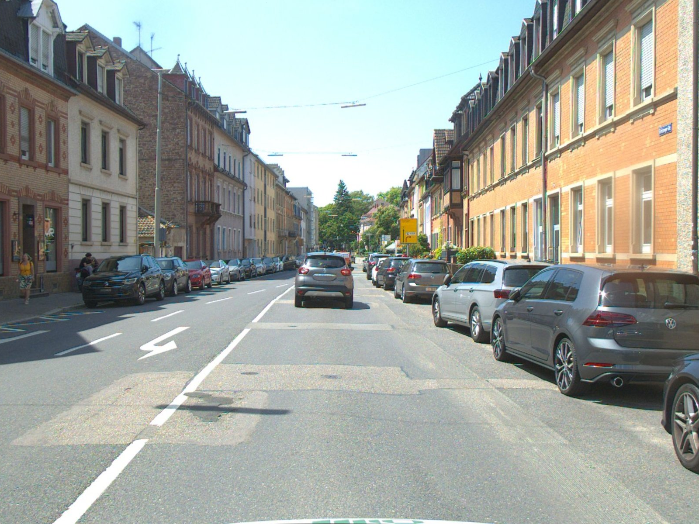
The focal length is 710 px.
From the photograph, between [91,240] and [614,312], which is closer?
[614,312]

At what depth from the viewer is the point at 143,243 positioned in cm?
4052

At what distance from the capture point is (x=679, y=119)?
14544 millimetres

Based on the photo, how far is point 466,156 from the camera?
150ft

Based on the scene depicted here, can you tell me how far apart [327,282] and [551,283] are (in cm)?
1139

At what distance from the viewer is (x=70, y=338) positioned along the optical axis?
13.2 m

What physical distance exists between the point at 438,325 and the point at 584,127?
8.67 metres

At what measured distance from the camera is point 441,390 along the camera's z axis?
26.4 feet

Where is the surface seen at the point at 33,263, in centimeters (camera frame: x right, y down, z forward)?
(-1023, 4, 2257)

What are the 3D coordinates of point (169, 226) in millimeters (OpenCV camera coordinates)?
(-11308, -2105, 44069)

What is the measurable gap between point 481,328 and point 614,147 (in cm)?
799

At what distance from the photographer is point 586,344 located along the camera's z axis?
7687mm

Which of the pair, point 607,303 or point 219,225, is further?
point 219,225

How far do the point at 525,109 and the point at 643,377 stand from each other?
72.2 ft

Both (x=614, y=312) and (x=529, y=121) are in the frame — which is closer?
(x=614, y=312)

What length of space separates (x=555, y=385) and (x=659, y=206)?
344 inches

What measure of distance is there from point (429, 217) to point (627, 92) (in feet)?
186

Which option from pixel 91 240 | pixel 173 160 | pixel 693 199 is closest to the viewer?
pixel 693 199

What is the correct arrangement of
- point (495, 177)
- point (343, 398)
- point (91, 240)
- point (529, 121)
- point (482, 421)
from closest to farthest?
point (482, 421), point (343, 398), point (529, 121), point (91, 240), point (495, 177)

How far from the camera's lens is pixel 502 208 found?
3335 centimetres

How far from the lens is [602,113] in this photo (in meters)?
19.2

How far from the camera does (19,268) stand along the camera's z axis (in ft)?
80.2

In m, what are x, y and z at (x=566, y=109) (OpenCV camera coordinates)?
(6.82, -4.56, 22.36)
